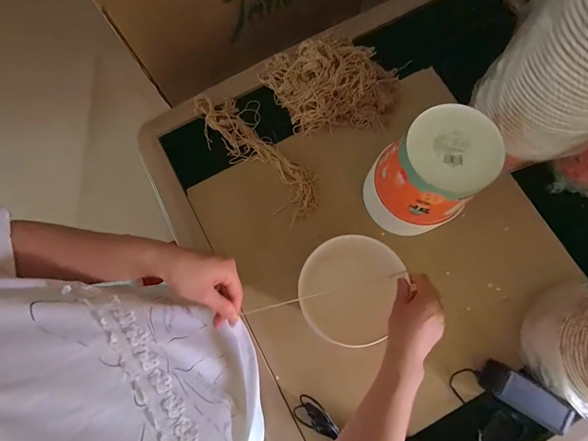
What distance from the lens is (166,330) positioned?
1.118 feet

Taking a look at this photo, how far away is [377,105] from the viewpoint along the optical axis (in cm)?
63.6

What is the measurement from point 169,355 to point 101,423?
90mm

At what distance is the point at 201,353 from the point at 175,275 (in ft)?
0.326

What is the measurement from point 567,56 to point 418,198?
0.218m

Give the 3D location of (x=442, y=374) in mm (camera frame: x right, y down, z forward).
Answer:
(265, 275, 574)

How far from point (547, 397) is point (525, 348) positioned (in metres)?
0.076

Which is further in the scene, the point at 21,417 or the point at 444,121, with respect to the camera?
the point at 444,121

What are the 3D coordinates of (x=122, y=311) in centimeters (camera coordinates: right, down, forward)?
(-16.2, 8.6, 30.4)

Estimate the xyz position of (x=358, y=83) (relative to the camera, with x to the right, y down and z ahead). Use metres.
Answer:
(0.121, -0.257, 0.602)

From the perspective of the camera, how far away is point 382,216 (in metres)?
0.623

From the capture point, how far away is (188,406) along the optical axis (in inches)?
11.55

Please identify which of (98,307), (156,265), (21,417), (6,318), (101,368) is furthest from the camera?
(156,265)

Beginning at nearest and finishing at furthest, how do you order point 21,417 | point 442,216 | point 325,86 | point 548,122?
point 21,417 → point 548,122 → point 442,216 → point 325,86

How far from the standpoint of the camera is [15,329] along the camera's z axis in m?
0.225

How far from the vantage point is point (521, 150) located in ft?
1.612

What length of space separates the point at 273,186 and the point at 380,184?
22.0 centimetres

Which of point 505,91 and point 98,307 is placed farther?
point 505,91

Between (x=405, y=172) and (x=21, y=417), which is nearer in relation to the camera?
(x=21, y=417)

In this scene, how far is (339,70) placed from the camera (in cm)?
59.2

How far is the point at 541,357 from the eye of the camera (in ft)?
1.741

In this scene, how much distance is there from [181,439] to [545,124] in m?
0.552

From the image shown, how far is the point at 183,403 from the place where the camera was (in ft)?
0.958
